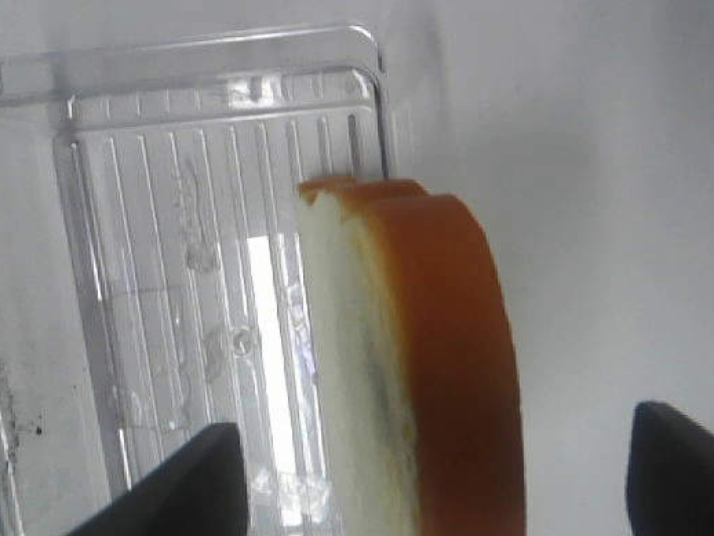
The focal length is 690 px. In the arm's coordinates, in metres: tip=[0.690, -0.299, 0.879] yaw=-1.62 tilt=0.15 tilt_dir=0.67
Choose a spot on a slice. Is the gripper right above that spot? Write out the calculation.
Slice: at (412, 339)
Where the gripper would land: (424, 462)
Gap right in the picture ~ -0.002 m
Gap up in the picture ~ 0.024 m
Picture right, in the arm's axes = (cos(yaw), sin(yaw)) = (cos(-1.62), sin(-1.62)) = (-0.049, -0.999)
Picture up, in the arm's axes = (-sin(yaw), cos(yaw)) = (0.999, -0.049)
Move = gap right * picture right + gap up * picture up = -0.002 * (-0.049, -0.999) + 0.024 * (0.999, -0.049) = (0.024, 0.001) m
Goal = tip + move = (0.690, -0.299) + (0.024, 0.001) = (0.714, -0.298) m
Distance to move = sqrt(0.024**2 + 0.001**2) = 0.024 m
Lined up (within 0.02 m)? 0.024 >= 0.02, so no
